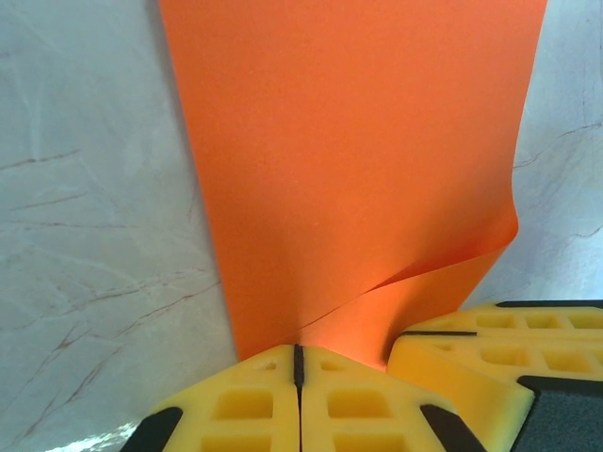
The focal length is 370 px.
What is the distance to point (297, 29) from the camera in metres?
0.066

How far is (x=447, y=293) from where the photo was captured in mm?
117

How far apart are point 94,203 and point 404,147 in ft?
0.221

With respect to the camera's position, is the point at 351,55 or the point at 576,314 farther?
the point at 576,314

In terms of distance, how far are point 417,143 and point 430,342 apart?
0.179 ft

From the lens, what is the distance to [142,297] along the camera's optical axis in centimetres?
7.0

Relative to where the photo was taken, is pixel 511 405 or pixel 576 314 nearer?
pixel 511 405

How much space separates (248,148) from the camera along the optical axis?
0.228 ft

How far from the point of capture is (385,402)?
0.066m

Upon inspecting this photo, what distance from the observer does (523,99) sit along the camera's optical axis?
0.345 feet

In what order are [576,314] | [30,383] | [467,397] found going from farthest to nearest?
1. [576,314]
2. [467,397]
3. [30,383]

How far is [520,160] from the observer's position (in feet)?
0.377

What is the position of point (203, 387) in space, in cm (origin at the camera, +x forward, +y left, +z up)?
(7.0, 1.8, -3.1)

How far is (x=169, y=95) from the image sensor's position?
6.0cm

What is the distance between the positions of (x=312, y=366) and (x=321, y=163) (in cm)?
4.3

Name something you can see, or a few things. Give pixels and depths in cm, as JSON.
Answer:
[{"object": "paper", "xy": [349, 169], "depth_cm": 8.3}]

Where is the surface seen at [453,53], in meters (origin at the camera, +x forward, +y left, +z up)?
(0.086, -0.037, 0.041)

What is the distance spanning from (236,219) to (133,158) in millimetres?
22
